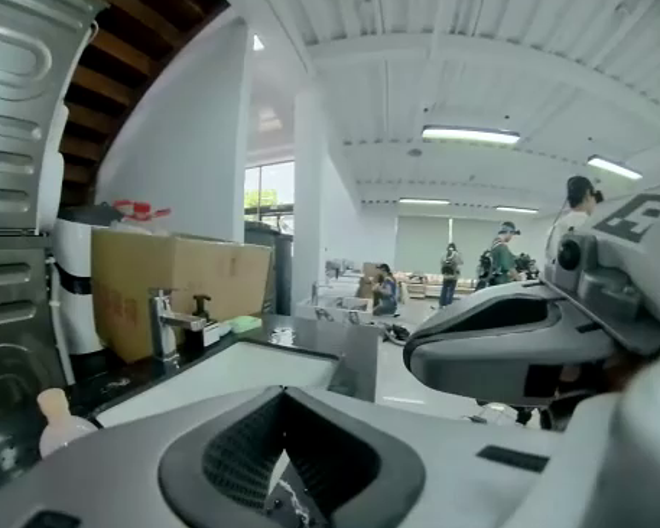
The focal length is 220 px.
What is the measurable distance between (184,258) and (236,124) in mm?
932

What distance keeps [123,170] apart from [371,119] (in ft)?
9.356

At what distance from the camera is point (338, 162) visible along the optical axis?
353.1cm

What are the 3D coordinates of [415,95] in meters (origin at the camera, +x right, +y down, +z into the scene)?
(1.009, -1.853, 2.128)

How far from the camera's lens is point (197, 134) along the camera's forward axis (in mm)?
1049

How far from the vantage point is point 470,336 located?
100mm

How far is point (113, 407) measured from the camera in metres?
0.202

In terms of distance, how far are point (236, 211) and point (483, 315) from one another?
1130 millimetres

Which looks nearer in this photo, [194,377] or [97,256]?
[194,377]

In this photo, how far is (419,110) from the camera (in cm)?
233.7

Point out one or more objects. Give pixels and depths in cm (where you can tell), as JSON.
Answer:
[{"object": "bottle", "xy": [57, 413]}, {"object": "basin", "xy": [214, 372], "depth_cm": 40.4}]

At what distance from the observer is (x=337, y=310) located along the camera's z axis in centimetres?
126.6

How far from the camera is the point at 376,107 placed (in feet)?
7.924

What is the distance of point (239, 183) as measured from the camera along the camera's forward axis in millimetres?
1059

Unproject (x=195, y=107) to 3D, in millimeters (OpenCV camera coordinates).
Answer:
(-777, -1008, 1045)

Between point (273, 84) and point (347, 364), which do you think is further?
point (273, 84)

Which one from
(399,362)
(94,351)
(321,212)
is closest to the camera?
(94,351)

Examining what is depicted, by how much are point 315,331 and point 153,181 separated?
1.420 m
